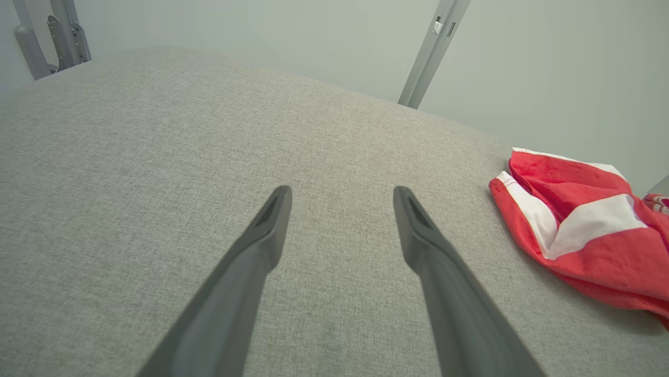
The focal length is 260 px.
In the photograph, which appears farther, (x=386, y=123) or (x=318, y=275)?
(x=386, y=123)

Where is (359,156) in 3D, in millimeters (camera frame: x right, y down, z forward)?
(25, -29, 269)

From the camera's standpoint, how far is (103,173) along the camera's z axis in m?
0.178

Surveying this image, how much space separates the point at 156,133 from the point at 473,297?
0.845ft

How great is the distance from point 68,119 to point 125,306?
7.30 inches

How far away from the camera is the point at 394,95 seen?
0.746m

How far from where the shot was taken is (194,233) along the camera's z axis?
0.165m

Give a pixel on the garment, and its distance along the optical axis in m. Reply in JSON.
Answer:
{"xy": [585, 236], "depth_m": 0.202}

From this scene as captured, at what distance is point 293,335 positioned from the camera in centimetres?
14.1

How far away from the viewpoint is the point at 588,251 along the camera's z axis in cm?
19.7

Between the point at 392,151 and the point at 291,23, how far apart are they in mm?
509

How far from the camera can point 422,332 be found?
159mm

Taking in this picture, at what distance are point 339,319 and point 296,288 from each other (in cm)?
3.2

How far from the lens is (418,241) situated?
0.274ft

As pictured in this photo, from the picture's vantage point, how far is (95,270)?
0.443 ft

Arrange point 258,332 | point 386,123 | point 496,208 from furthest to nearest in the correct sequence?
point 386,123
point 496,208
point 258,332

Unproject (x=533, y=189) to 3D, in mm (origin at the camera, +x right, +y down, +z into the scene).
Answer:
(212, 6, 266)
